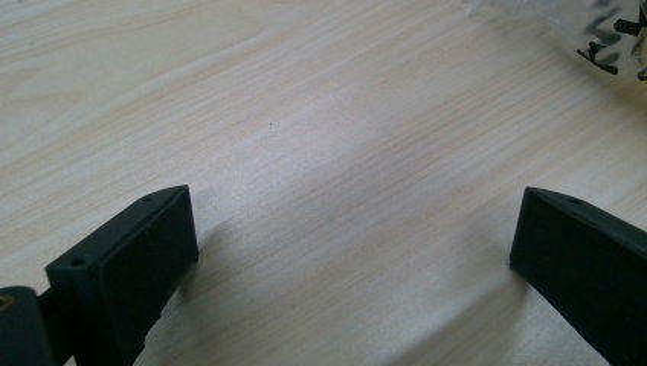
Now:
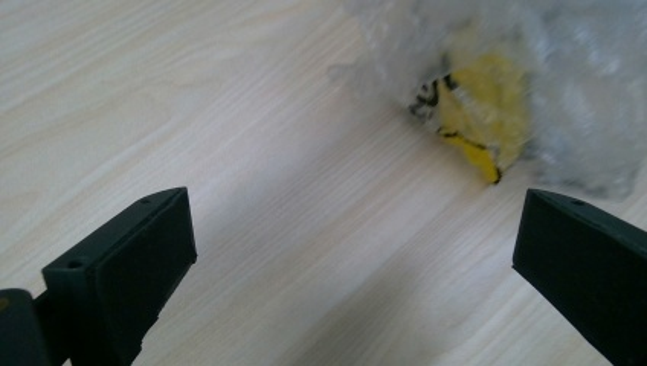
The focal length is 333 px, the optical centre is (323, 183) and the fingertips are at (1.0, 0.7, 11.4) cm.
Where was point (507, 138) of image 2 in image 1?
out of view
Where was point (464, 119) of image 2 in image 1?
out of view
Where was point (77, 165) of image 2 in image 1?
[136, 69]
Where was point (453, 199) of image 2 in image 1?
out of view
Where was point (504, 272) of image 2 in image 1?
out of view
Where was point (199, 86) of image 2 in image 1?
[299, 3]
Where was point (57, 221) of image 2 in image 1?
[100, 128]
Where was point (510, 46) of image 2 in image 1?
out of view
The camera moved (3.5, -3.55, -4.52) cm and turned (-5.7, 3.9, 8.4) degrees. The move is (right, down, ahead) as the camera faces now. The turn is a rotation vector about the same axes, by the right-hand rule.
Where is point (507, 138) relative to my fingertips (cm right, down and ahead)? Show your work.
In image 1: out of view, so can't triangulate
Depth ≈ 14.6 cm
Right of the camera = (x − centre x) × depth ÷ focal length = (507 − 323) × 14.6 ÷ 333 = 8.1 cm
Down from the camera = (y − centre y) × depth ÷ focal length = (138 − 183) × 14.6 ÷ 333 = -2.0 cm
From the fingertips = (right, down, depth) − fingertips = (8.1, -2.0, 14.6) − (1.0, 0.7, 11.4) = (7.1, -2.7, 3.2) cm
Would the fingertips close on that exact spot? no
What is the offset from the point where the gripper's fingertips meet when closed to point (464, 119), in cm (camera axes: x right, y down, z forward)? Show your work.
In image 1: out of view, so can't triangulate
Depth ≈ 15.0 cm
Right of the camera = (x − centre x) × depth ÷ focal length = (464 − 323) × 15.0 ÷ 333 = 6.4 cm
Down from the camera = (y − centre y) × depth ÷ focal length = (119 − 183) × 15.0 ÷ 333 = -2.9 cm
From the fingertips = (right, down, depth) − fingertips = (6.4, -2.9, 15.0) − (1.0, 0.7, 11.4) = (5.4, -3.6, 3.6) cm
Would the fingertips close on that exact spot? no
